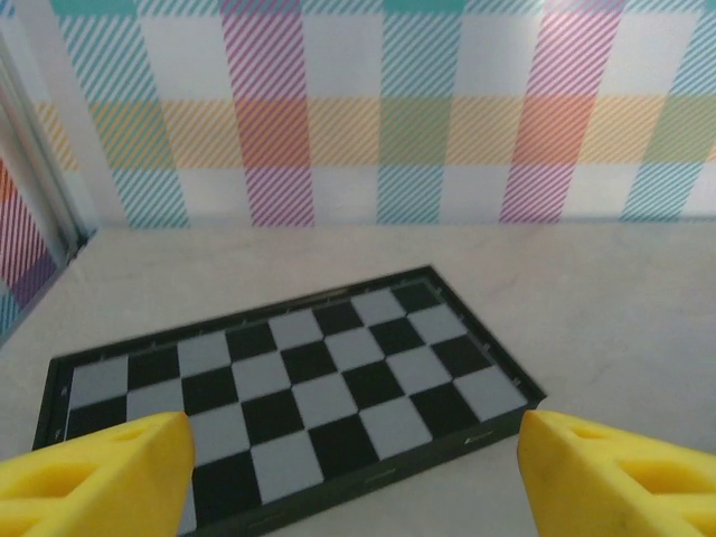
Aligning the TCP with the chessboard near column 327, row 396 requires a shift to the left.
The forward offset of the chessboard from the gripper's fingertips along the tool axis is 18.8 cm.
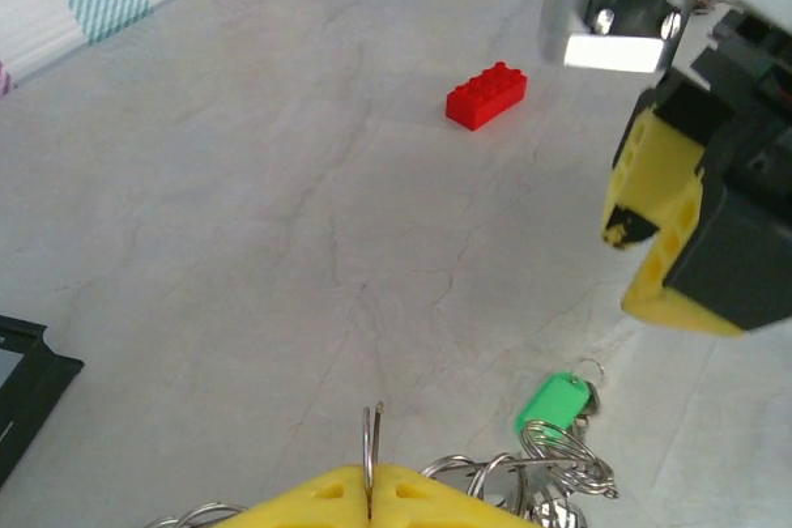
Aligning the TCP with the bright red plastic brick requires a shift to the right.
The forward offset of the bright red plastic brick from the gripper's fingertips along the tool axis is 36.2 cm.
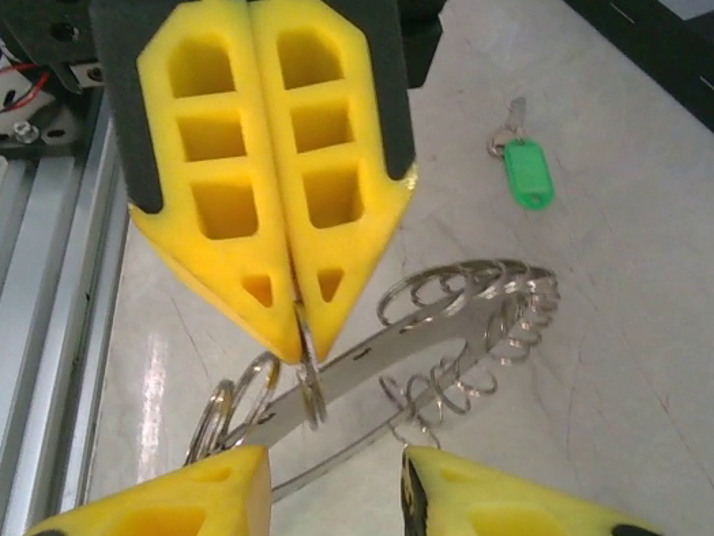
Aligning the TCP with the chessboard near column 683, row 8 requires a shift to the right.
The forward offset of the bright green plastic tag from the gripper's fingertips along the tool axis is 21.8 cm.
